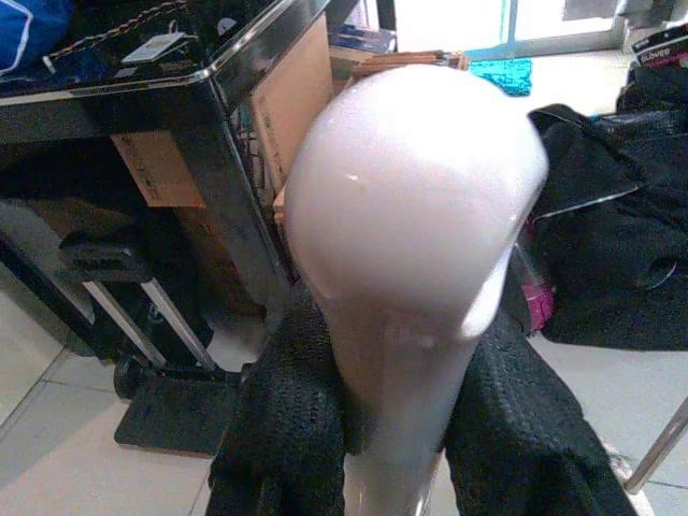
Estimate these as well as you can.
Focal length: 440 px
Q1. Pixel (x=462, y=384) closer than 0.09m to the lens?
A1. Yes

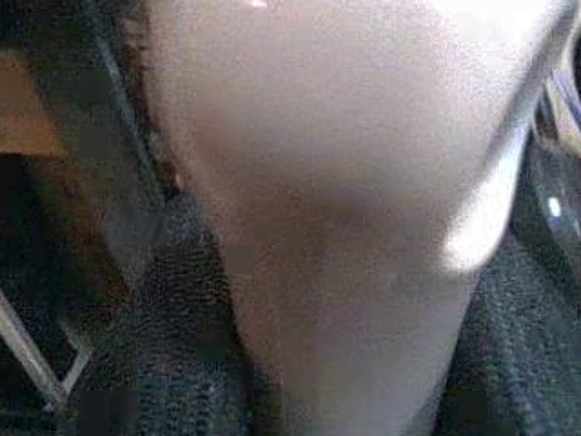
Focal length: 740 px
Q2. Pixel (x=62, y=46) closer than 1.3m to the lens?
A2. Yes

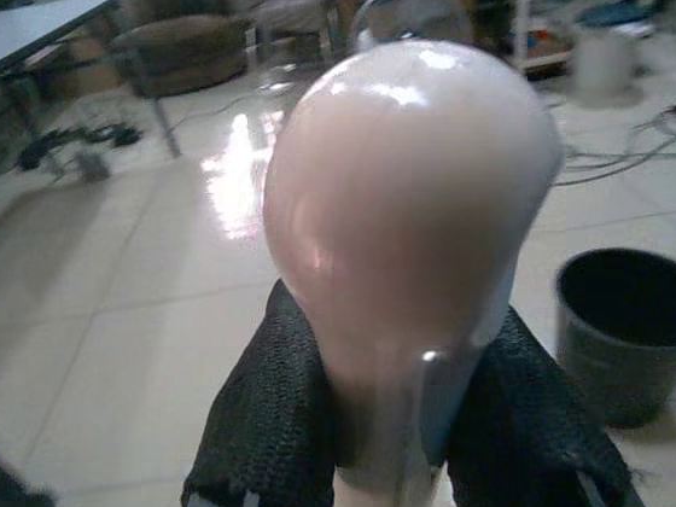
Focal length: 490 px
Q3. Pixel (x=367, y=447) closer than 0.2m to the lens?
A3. Yes

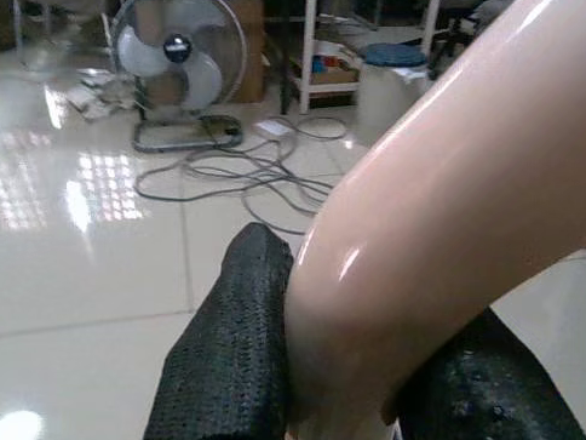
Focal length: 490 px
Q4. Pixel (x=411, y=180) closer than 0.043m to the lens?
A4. No

